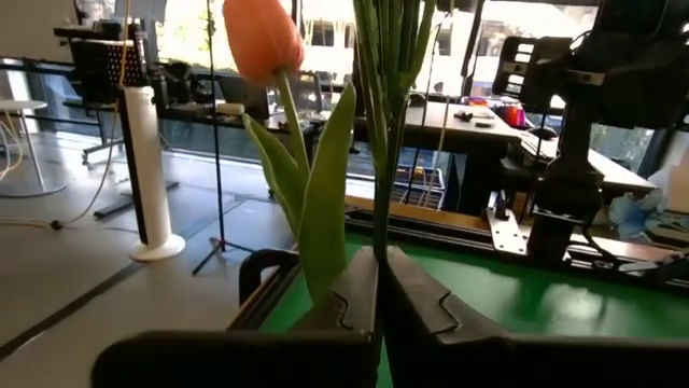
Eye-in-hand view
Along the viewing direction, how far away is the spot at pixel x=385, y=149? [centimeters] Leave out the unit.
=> 10.0
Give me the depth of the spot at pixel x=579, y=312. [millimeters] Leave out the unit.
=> 469
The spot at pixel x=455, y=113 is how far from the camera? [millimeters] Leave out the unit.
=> 1129
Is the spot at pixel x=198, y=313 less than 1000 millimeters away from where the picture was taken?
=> No
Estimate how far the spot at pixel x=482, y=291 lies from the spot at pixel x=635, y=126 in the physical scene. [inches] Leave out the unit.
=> 11.6
